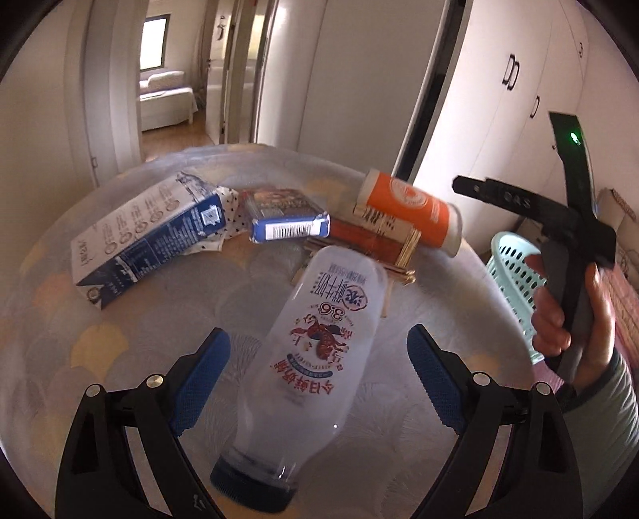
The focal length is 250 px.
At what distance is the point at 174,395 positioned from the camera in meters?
0.06

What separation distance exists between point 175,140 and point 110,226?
299.1cm

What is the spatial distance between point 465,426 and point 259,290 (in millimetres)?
155

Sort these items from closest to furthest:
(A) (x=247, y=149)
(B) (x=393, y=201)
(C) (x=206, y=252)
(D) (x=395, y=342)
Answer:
(D) (x=395, y=342), (C) (x=206, y=252), (B) (x=393, y=201), (A) (x=247, y=149)

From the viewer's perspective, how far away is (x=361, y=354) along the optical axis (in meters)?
0.11

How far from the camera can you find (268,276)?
0.19m

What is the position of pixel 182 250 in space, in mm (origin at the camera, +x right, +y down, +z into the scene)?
(-103, -10, 164)

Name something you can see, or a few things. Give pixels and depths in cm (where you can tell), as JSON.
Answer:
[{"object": "blue-and-white carton", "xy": [147, 239], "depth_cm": 13.9}, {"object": "clear plastic bottle", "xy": [316, 359]}, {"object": "basket", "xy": [516, 275]}, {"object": "orange cup", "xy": [411, 210], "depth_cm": 22.5}, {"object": "small blue box", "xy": [288, 220], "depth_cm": 16.7}, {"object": "cloth-covered round table", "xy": [120, 339], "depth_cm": 12.2}]

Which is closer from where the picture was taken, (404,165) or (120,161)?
(404,165)

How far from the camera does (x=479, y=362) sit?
16.3cm

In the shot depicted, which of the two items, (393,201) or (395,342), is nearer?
(395,342)

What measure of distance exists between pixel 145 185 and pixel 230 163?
0.12 metres

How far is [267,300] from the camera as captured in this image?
172 mm

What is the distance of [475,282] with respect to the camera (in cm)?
22.8

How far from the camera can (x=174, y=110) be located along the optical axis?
95.07 inches

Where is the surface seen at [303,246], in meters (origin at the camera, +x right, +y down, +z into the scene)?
(-0.014, -0.015, 0.214)

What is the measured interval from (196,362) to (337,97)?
820 mm

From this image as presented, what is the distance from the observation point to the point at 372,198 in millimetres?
229
